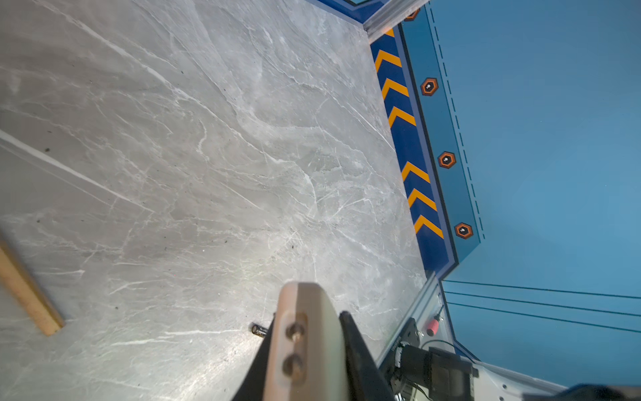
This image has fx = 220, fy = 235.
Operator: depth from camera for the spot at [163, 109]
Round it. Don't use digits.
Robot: Ten inches.
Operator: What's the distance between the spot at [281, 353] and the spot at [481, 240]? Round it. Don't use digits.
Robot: Twenty-nine inches.
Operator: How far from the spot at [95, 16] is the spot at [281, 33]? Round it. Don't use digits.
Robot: Ten inches.
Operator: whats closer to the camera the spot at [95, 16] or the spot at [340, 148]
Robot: The spot at [95, 16].
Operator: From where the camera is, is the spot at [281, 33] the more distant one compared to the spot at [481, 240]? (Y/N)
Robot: N.
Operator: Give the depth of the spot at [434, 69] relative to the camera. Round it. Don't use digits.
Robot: Twenty-four inches.
